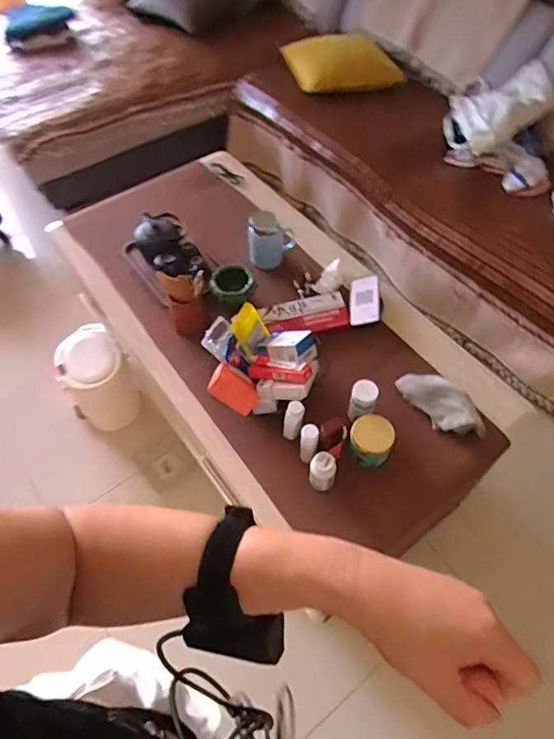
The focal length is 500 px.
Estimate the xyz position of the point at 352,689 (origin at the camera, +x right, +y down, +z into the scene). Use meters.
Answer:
(0.170, 0.720, 1.122)

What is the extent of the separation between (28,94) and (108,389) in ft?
3.918

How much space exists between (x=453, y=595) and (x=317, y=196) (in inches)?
67.77

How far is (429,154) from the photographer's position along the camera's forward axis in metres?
1.620

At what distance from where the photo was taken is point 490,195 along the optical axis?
1.504 meters

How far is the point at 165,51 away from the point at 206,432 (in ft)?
4.966

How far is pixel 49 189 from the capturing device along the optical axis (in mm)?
2037

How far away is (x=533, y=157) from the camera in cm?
146.4

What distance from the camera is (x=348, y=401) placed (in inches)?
40.46

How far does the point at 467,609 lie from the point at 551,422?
4.534ft

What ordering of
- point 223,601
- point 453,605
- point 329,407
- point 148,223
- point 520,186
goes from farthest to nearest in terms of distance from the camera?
point 520,186, point 148,223, point 329,407, point 223,601, point 453,605

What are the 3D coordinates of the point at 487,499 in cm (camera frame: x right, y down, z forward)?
(68.6, 42.3, 162.0)

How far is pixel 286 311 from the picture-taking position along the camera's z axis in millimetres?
1193

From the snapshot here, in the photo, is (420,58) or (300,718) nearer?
(300,718)

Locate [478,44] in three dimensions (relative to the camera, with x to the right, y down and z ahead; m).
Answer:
(0.681, -1.096, 1.681)

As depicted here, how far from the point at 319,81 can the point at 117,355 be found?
1.136 m

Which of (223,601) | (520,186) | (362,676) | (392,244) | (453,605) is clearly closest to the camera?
(453,605)

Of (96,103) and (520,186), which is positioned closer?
(520,186)

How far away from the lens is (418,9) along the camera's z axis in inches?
69.03

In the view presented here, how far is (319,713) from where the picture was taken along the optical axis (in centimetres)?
111.0

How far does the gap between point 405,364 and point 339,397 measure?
205 mm

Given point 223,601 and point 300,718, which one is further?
point 300,718

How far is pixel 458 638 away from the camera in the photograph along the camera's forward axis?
0.911 ft
